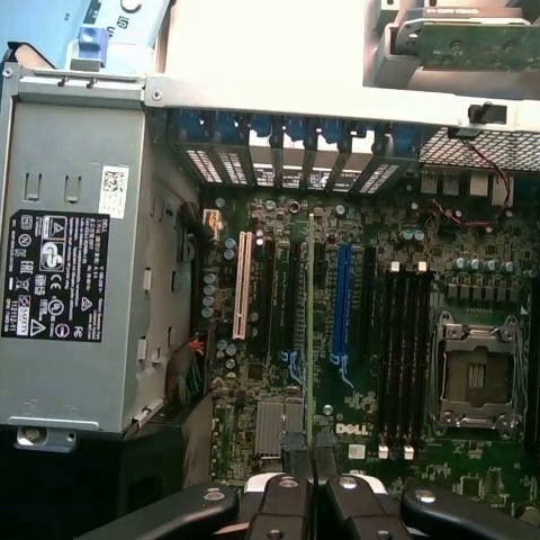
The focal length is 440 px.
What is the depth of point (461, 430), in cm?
36.5
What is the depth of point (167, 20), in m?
0.392
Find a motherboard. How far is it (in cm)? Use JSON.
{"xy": [399, 326], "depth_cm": 36.6}
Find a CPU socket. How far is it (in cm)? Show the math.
Location: (477, 370)
Edges: (475, 427), (480, 325)
Apparent span = sqrt((480 - 475)^2 + (427 - 325)^2) = 102 px
Actual span ≈ 8.4 cm
Depth = focal length * actual span / apparent span = 440 * 8.4 / 102 = 36.2 cm
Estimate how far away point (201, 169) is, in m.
0.319
